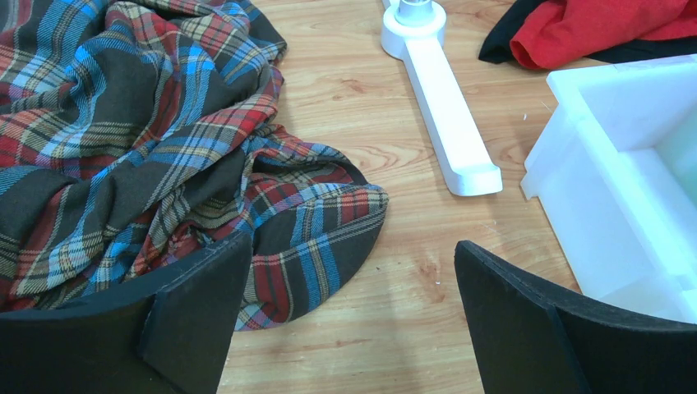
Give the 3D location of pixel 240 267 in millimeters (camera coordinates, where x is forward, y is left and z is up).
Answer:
(137, 44, -26)

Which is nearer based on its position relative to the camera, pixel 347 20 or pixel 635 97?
pixel 635 97

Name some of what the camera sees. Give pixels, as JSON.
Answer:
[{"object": "crumpled plaid shirt", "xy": [148, 139]}]

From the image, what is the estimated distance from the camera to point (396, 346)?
202 mm

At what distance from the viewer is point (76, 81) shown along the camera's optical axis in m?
0.20

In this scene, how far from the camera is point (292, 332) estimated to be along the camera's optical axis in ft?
0.68

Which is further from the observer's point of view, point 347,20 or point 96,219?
point 347,20

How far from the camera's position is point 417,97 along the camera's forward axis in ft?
0.95

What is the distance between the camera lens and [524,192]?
0.25m

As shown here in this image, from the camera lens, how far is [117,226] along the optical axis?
17.7 cm

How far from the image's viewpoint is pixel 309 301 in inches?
8.17

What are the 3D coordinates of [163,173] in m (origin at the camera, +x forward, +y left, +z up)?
(0.183, 0.099, 0.014)

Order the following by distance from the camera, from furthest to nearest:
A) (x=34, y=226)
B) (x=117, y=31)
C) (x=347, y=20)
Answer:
(x=347, y=20) > (x=117, y=31) > (x=34, y=226)

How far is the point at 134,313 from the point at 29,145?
0.19 m

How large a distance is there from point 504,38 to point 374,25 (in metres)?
0.13

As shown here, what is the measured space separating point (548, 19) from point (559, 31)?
0.01 metres

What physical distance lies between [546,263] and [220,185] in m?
0.20

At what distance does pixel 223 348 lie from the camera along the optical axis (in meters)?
0.12
